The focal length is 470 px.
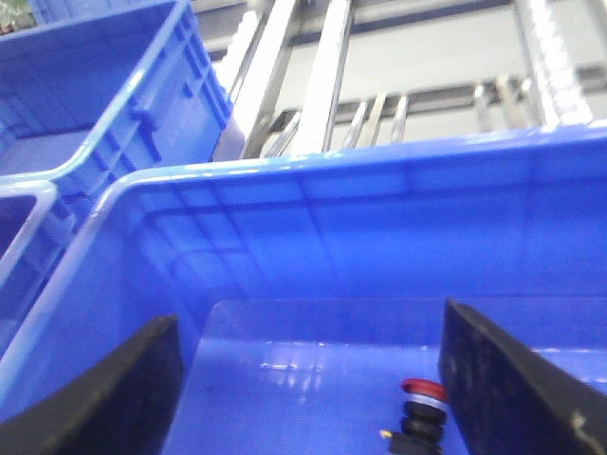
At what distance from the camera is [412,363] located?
14.22 inches

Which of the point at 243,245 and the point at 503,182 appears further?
the point at 243,245

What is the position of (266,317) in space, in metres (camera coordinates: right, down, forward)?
(-0.031, 0.091, 0.421)

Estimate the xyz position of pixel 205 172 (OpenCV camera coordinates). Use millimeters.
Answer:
(-66, -30, 322)

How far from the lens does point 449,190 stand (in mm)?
291

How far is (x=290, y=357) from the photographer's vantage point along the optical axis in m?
0.390

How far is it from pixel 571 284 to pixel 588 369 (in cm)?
5.9

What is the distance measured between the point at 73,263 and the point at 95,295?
0.026 m

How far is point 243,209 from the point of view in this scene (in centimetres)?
33.8

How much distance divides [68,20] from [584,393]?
723 mm

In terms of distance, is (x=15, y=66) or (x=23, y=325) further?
(x=15, y=66)

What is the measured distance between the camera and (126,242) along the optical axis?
341mm

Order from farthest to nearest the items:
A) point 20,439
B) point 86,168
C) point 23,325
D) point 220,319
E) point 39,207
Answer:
point 220,319
point 86,168
point 39,207
point 23,325
point 20,439

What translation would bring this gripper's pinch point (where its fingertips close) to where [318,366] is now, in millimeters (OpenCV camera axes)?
(11, 89, 263)

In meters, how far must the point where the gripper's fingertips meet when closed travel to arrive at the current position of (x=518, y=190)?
0.216

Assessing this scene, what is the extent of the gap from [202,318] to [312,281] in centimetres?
11.2

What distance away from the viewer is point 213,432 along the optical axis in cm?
36.6

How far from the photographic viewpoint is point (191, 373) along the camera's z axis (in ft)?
1.328

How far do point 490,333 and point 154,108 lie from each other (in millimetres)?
434

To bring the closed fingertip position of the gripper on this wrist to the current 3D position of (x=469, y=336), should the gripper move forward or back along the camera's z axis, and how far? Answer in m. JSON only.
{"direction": "back", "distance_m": 0.019}

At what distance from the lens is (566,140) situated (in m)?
0.254

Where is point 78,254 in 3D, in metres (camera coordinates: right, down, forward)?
(-0.144, 0.024, 0.305)

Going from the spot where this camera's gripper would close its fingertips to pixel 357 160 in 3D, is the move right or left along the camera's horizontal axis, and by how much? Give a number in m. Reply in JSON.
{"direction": "right", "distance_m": 0.032}

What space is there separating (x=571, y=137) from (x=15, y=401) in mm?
330

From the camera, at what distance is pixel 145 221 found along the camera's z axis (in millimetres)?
356

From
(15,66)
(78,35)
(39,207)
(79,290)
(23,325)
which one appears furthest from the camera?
(15,66)
